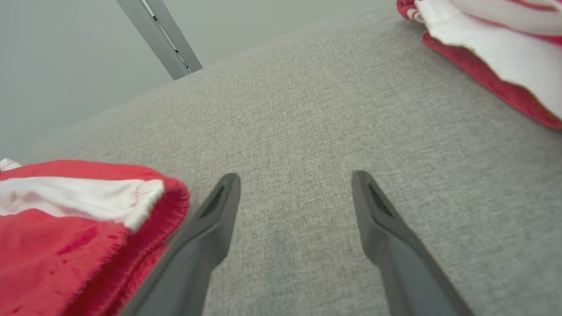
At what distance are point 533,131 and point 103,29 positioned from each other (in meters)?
0.69

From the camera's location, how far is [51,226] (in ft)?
0.46

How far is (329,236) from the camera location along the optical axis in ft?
0.38

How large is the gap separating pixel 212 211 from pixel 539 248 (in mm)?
108

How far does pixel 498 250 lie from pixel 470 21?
12.2 cm

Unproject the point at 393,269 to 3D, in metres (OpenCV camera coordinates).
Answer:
(0.029, 0.028, 0.071)

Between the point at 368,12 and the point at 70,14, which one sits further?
the point at 70,14

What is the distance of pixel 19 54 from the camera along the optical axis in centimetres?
57.8

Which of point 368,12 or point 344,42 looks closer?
point 344,42

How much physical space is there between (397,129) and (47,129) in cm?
84.8

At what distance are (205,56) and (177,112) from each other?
1.438 ft

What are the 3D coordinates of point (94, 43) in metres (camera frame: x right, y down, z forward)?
(-0.384, -0.236, 0.583)

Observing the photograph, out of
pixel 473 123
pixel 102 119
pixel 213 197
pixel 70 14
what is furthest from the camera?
pixel 70 14

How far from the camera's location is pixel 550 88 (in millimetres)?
109

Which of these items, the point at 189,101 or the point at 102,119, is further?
the point at 102,119

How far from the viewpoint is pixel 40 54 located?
1.911ft

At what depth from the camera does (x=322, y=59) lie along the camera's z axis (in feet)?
0.72

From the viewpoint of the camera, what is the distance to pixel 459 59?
154mm

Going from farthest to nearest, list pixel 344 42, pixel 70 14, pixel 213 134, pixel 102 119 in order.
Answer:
pixel 70 14
pixel 102 119
pixel 344 42
pixel 213 134

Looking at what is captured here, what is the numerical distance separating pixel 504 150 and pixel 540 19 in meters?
0.06

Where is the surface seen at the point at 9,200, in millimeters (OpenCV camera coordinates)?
(-168, 26, 173)

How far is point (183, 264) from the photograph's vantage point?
2.85 inches

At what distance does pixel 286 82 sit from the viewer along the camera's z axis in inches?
8.39
